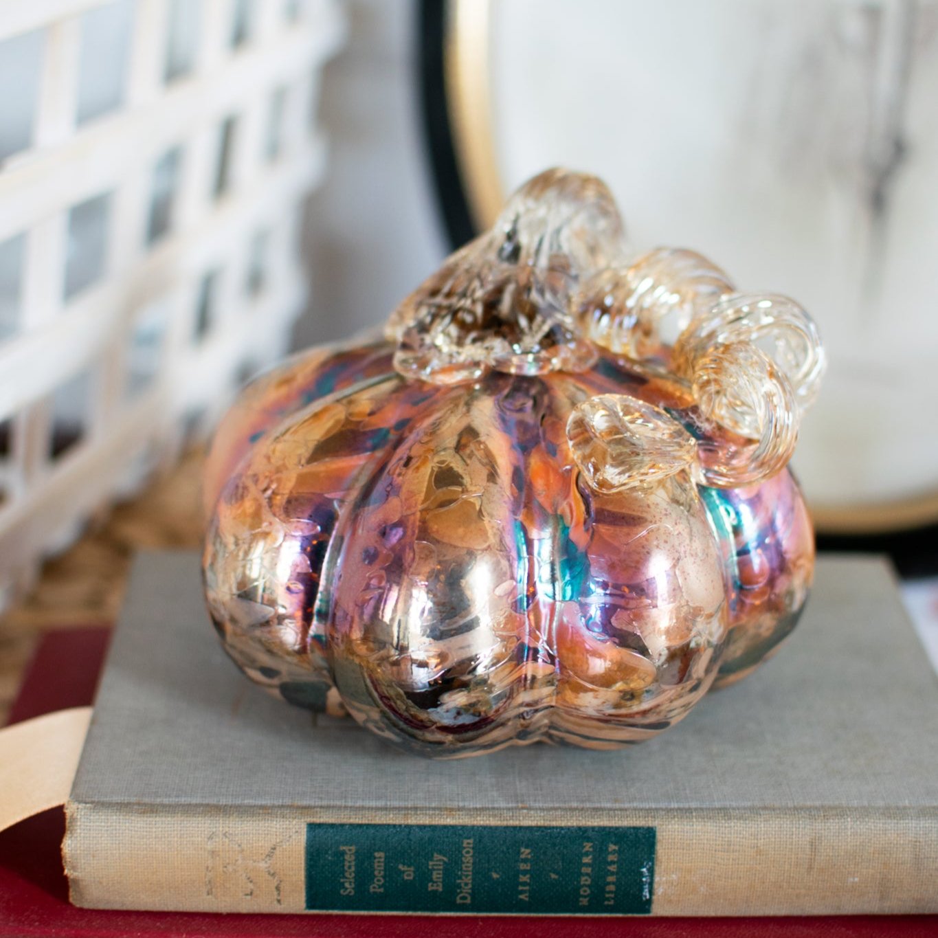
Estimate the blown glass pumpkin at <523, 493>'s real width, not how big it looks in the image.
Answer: approx. 13.5 cm
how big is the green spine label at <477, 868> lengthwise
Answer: approx. 7.2 cm
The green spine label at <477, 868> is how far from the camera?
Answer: approx. 39.7 cm
